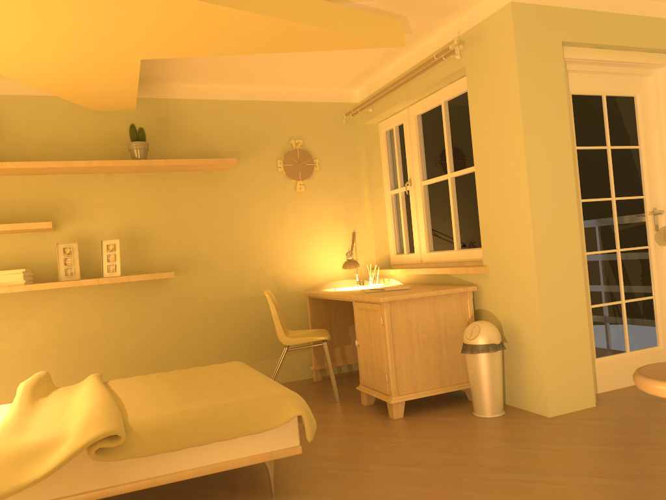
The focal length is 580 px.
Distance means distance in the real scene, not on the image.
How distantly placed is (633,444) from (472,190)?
6.06 feet

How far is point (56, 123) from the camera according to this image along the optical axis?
162 inches

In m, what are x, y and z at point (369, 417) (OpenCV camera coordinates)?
(0.22, 1.01, 3.47)

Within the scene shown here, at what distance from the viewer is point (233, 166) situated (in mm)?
4402

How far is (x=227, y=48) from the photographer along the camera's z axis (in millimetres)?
3121

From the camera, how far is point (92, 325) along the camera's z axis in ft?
13.6

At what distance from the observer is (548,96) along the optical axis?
326 centimetres

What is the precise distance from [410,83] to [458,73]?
540 millimetres

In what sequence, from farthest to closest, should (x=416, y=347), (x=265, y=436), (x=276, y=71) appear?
(x=276, y=71)
(x=416, y=347)
(x=265, y=436)

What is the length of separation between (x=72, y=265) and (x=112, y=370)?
0.82m

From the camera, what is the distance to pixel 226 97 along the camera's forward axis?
4.59 meters

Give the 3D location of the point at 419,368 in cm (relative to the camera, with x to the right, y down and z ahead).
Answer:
(52, 71, 349)

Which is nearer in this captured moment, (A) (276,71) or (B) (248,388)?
(B) (248,388)

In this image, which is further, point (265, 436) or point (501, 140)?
point (501, 140)

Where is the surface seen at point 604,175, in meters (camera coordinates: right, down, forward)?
(1.73, -0.47, 3.67)

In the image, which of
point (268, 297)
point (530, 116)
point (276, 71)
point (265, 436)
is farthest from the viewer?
point (276, 71)

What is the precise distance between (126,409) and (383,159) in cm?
322

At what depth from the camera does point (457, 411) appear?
3427mm

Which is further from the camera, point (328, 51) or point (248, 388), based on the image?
point (328, 51)

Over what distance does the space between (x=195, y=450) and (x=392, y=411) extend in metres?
1.46

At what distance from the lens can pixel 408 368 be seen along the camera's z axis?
3.46m

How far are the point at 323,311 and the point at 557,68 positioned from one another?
245cm

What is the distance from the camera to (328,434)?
3207 millimetres
